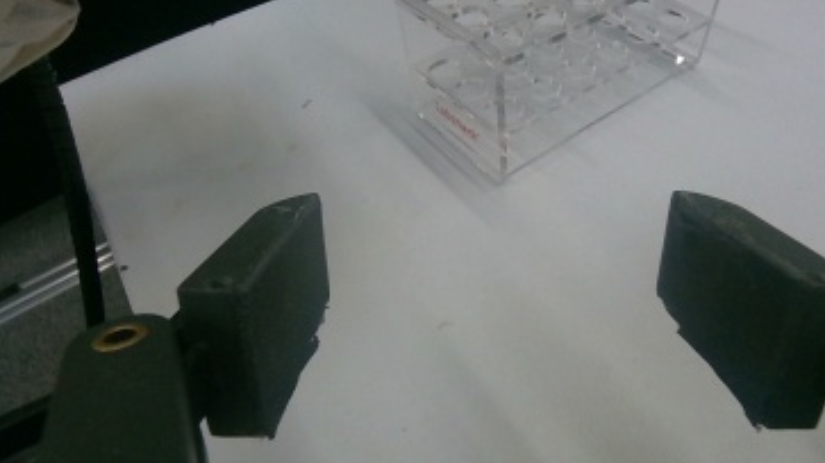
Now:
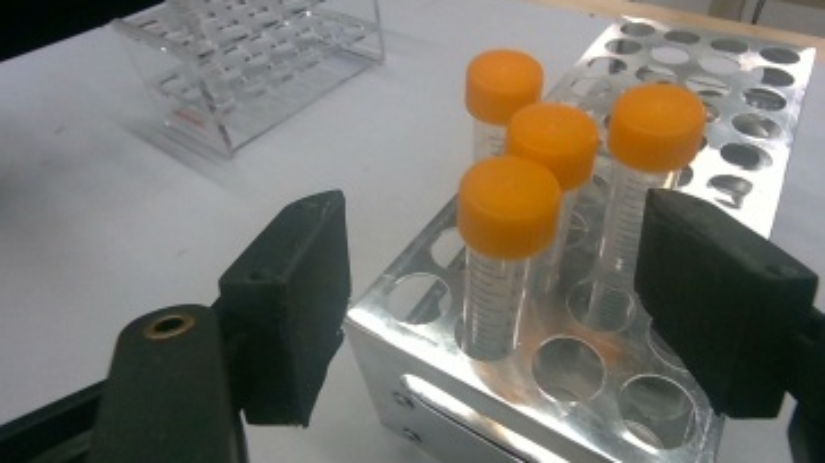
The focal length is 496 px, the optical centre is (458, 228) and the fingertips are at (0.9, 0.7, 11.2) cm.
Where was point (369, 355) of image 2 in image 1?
out of view
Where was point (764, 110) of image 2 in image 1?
out of view
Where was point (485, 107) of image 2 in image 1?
out of view
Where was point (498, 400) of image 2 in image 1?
out of view
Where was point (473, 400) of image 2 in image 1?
out of view
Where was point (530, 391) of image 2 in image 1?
out of view
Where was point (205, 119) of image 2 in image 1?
[483, 132]
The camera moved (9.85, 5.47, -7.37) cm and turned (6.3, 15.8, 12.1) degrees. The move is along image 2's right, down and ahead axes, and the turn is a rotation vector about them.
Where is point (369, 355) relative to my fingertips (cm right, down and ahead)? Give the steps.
Same point in image 1: out of view, so can't triangulate
Estimated depth ≈ 15.3 cm
Right of the camera = (x − centre x) × depth ÷ focal length = (369 − 458) × 15.3 ÷ 496 = -2.7 cm
Down from the camera = (y − centre y) × depth ÷ focal length = (355 − 228) × 15.3 ÷ 496 = 3.9 cm
Offset = (right, down, depth) − fingertips = (-2.7, 3.9, 15.3) − (0.9, 0.7, 11.2) = (-3.6, 3.2, 4.1) cm
Is that point where the fingertips would close? no
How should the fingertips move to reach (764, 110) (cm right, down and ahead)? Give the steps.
Same point in image 1: out of view, so can't triangulate
Estimated depth ≈ 20.9 cm
Right of the camera ≈ 13.0 cm
Down from the camera ≈ -5.1 cm
Offset = (right, down, depth) − fingertips = (13.0, -5.1, 20.9) − (0.9, 0.7, 11.2) = (12.1, -5.8, 9.7) cm
Is that point where the fingertips would close? no
